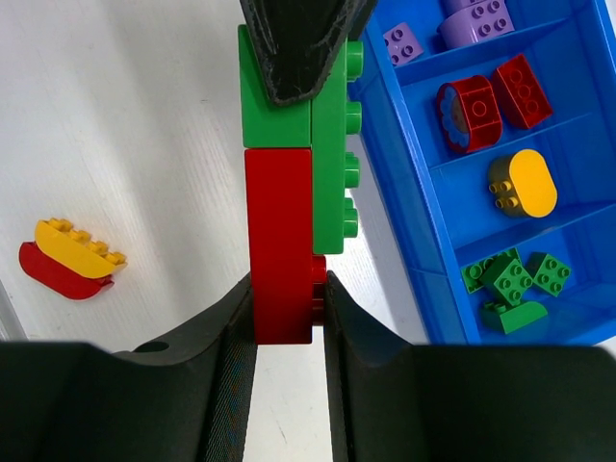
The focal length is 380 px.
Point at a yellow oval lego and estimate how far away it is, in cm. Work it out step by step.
Location: (69, 245)
Endpoints: (37, 225), (112, 271)
Span in the image = √((112 − 37)² + (271 − 225)²) = 88 px
Actual span ≈ 6.2 cm
Depth = focal length × actual span ÷ span in the image = 380 × 6.2 ÷ 88 = 26.8 cm
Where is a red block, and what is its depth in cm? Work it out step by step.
Location: (521, 95)
Endpoints: (504, 64), (535, 125)
Span in the image = √((535 − 504)² + (125 − 64)²) = 68 px
Actual span ≈ 6.3 cm
Depth = focal length × actual span ÷ span in the image = 380 × 6.3 ÷ 68 = 35.2 cm
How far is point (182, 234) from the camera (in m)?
0.319
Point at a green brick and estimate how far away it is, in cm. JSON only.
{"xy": [270, 125], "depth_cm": 10.2}
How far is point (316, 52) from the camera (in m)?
0.090
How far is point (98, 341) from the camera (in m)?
0.308
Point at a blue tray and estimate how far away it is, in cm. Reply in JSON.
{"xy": [574, 143], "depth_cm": 34.3}
